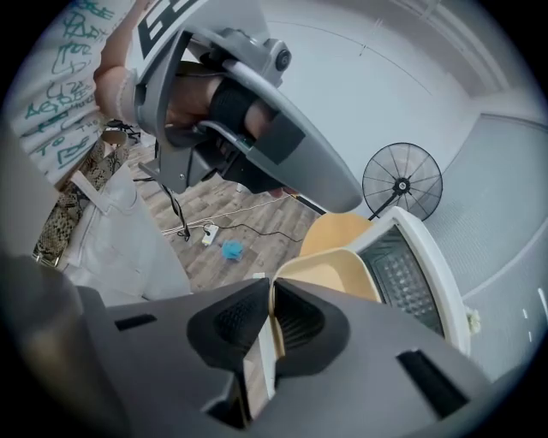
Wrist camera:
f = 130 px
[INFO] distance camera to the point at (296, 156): 7.6 cm
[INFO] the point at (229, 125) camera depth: 7.9 cm
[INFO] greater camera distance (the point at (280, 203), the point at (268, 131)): The point at (280, 203)
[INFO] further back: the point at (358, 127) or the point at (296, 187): The point at (358, 127)
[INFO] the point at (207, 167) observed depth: 9.8 cm
